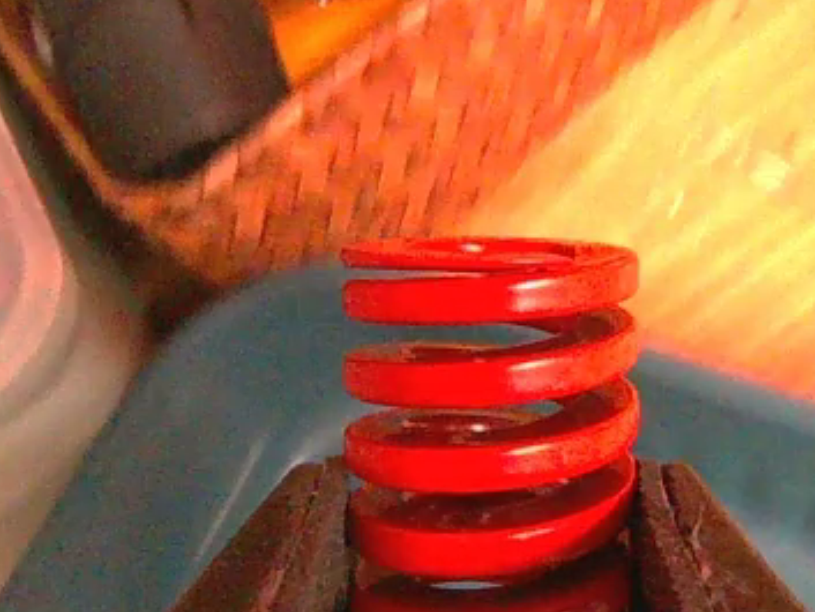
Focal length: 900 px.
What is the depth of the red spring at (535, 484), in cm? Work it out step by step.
Physical size ≈ 2.4 cm
Endpoints: (368, 484), (633, 484)
Apparent size = 633 − 368 = 265 px
Distance from the camera = focal length × physical size / apparent size = 900 × 2.4 / 265 = 8.2 cm
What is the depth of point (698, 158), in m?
0.283
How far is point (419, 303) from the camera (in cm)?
8.0
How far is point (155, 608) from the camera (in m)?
0.214
